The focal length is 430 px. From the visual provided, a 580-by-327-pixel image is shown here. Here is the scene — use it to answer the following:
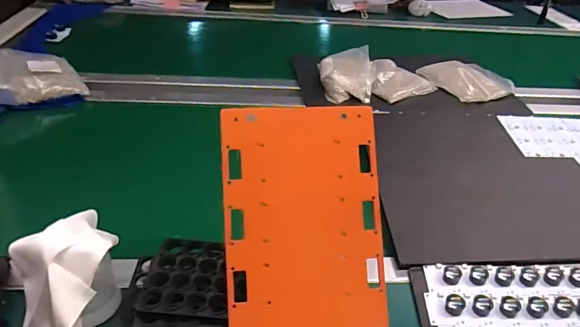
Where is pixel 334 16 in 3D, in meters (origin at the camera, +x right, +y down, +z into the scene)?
(0.141, -0.461, 1.341)

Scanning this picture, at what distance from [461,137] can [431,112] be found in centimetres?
8.9

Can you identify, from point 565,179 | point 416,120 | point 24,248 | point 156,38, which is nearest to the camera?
point 24,248

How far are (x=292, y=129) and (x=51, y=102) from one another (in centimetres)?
61.4

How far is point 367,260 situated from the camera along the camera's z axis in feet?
1.427

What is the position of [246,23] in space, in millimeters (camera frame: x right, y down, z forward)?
(-129, -422, 1307)

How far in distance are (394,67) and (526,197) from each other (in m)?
0.438

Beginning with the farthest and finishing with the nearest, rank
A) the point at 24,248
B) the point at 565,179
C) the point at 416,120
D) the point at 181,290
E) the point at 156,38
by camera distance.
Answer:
the point at 156,38, the point at 416,120, the point at 565,179, the point at 181,290, the point at 24,248

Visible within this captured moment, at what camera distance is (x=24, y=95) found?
824 mm

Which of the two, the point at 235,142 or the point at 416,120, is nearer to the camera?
the point at 235,142

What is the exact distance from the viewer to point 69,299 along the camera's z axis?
0.421 meters

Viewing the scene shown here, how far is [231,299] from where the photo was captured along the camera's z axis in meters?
0.426

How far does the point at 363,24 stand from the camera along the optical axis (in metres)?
1.305

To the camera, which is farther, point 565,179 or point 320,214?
point 565,179

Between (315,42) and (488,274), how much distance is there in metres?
0.954

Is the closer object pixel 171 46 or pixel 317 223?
pixel 317 223

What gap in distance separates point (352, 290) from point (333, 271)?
0.026 metres

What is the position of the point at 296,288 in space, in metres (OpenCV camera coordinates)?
(0.008, 0.125, 0.433)

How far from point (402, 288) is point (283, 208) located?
203 mm

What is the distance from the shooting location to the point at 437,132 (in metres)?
0.784

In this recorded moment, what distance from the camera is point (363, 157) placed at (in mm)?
452

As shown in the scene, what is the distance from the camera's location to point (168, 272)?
1.642 ft

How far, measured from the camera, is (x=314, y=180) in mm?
445
